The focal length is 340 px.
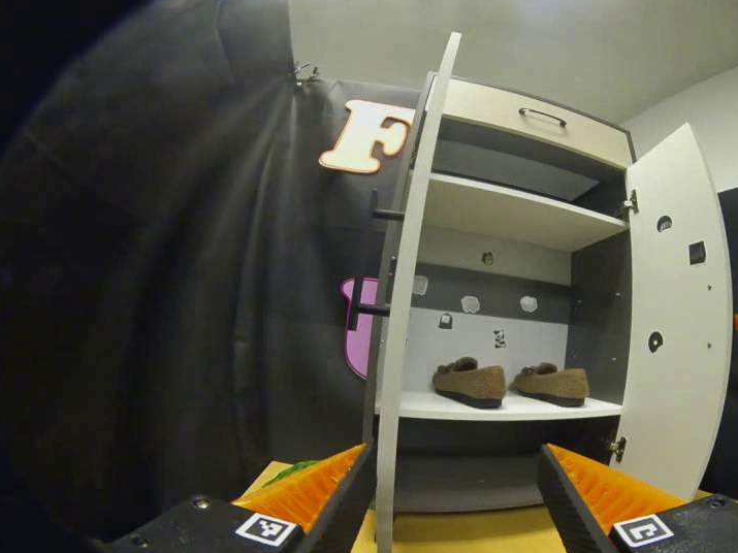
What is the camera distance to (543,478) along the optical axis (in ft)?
0.355

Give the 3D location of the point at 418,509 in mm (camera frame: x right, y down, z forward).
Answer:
(55, 465, 446)

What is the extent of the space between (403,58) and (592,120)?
1.234 meters

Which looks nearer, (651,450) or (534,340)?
(651,450)

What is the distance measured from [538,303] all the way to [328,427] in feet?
2.250

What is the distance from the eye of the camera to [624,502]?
0.189 feet

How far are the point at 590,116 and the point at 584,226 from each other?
357mm

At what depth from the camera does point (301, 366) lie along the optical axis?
0.848 metres

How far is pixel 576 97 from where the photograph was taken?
5.153 feet

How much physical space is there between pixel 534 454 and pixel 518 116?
3.108 feet

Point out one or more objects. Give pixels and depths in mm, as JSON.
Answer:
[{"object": "cabinet", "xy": [521, 237], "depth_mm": 766}]

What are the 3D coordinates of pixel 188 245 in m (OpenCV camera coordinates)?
(-0.393, -0.082, 0.630)

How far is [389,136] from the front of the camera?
91.1 cm

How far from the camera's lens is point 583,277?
2.301ft

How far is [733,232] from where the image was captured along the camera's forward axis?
60.2 cm

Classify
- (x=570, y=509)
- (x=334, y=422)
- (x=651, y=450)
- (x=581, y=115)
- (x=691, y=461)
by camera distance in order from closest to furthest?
(x=570, y=509) → (x=691, y=461) → (x=651, y=450) → (x=581, y=115) → (x=334, y=422)

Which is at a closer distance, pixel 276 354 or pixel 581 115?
pixel 581 115

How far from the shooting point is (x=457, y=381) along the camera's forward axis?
21.87 inches
